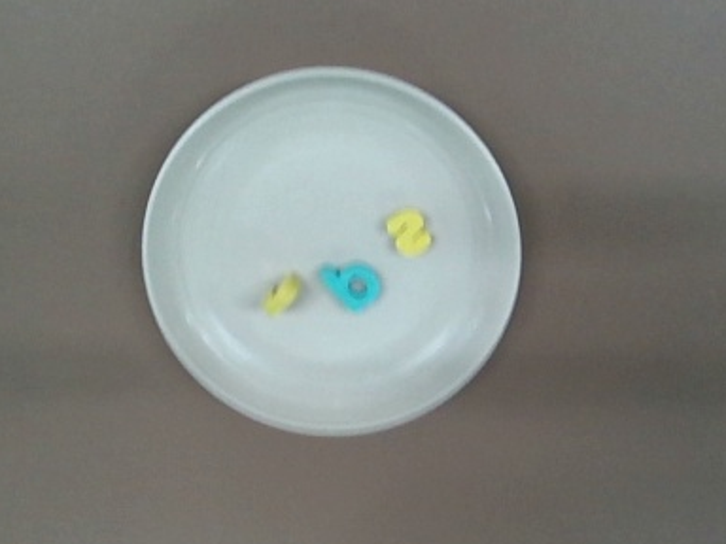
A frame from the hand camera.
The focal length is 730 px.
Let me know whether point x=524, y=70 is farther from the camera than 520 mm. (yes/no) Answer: no
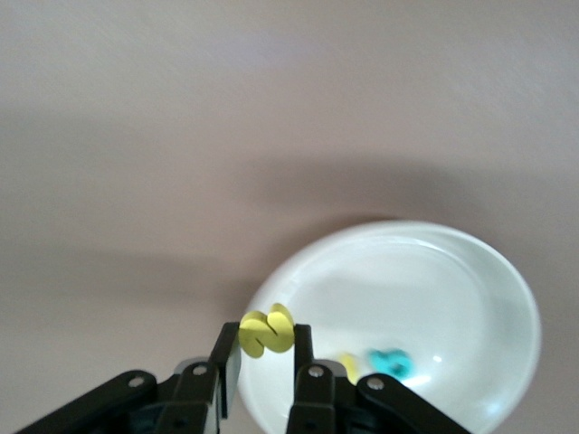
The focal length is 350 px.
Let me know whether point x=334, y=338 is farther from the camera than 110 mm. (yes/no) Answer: yes
